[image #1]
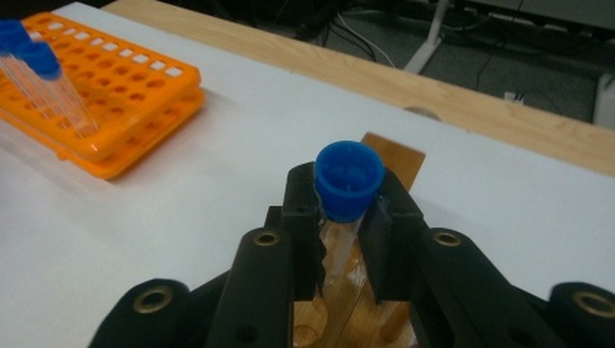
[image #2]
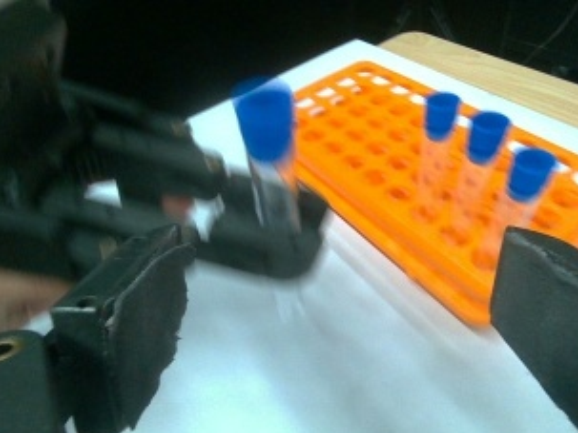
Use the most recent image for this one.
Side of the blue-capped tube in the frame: right.
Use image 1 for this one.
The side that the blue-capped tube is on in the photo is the left.
